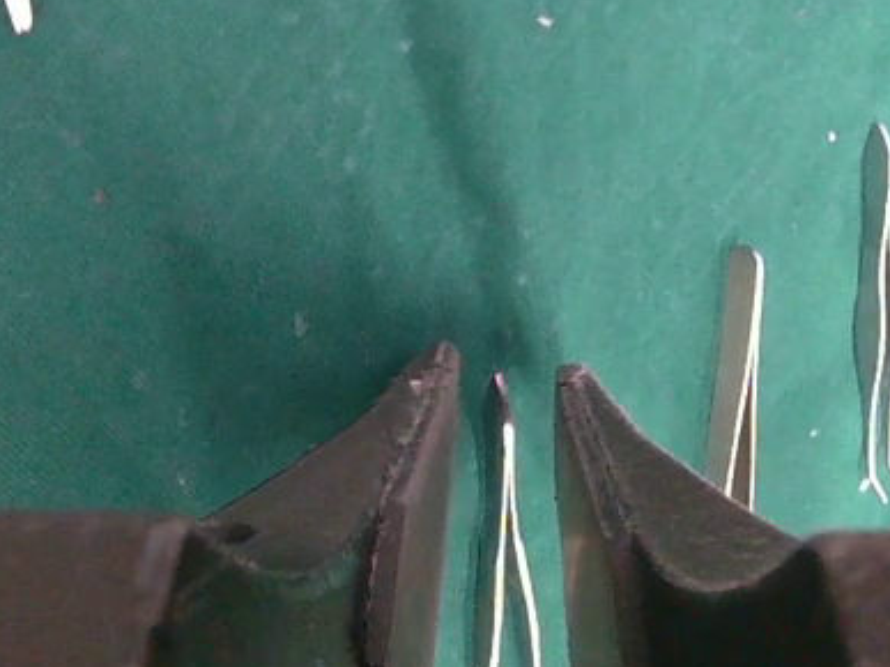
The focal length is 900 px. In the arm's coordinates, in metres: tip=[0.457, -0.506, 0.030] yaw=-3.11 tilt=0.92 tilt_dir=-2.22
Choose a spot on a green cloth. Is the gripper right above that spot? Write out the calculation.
Green cloth: pixel (415, 51)
Spot straight below the gripper: (480, 369)
Gap right in the image: about -0.014 m
Gap up in the image: about 0.052 m
Image right, in the arm's axes = (cos(yaw), sin(yaw)) = (cos(-3.11), sin(-3.11)) = (-1.000, -0.032)
Image up, in the arm's axes = (-sin(yaw), cos(yaw)) = (0.032, -1.000)
Move = gap right * image right + gap up * image up = -0.014 * (-1.000, -0.032) + 0.052 * (0.032, -1.000) = (0.016, -0.052) m
Target = tip + move = (0.457, -0.506) + (0.016, -0.052) = (0.473, -0.558) m
Length of the move = sqrt(0.016^2 + (-0.052)^2) = 0.054 m
Lined up (within 0.02 m)? 0.054 >= 0.02, so no
